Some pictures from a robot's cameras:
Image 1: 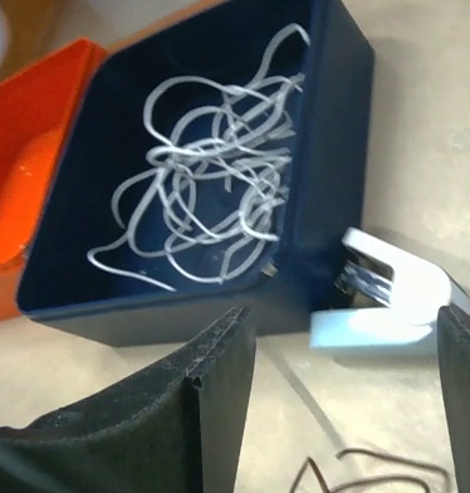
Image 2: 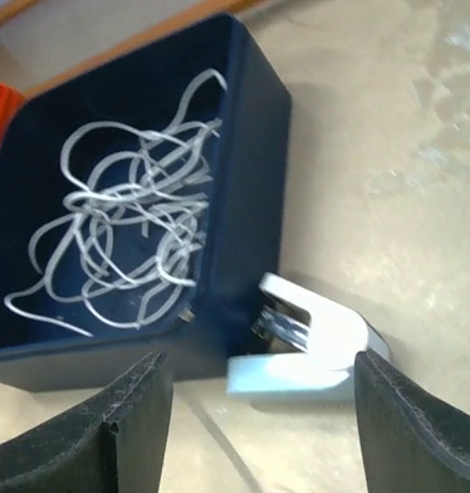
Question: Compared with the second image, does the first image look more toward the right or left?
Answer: left

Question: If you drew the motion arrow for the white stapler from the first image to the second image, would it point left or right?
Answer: left

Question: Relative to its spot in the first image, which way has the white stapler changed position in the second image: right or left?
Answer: left

